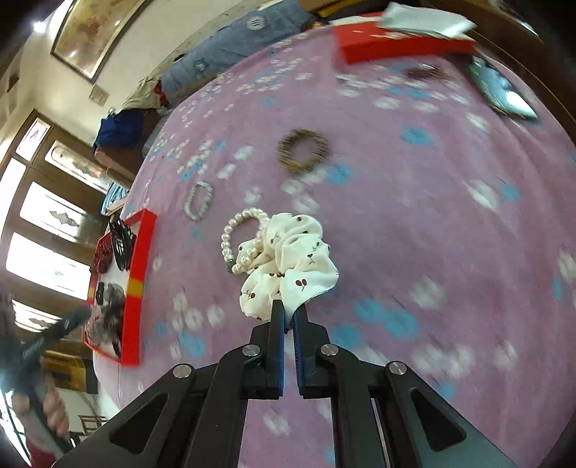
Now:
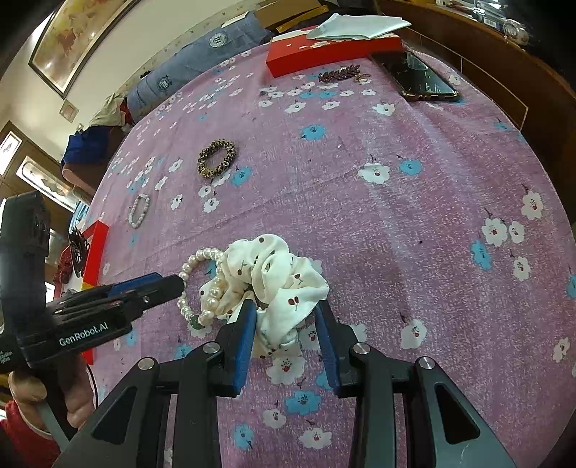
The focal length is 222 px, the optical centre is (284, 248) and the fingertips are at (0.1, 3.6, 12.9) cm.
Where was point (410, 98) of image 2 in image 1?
[499, 114]
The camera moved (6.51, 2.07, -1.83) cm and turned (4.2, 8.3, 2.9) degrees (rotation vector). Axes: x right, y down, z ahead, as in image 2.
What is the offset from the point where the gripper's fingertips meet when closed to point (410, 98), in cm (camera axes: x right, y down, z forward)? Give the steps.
Same point in image 1: (499, 114)
Lens distortion: too large to triangulate
Depth by eye: about 17.2 cm
Right of the camera: about 13.9 cm
Down from the camera: about -16.4 cm
Offset = (right, down, depth) - fingertips = (13.9, -16.4, 17.2) - (0.1, 3.6, 12.9) = (13.8, -20.0, 4.3) cm
Between the fingers? no
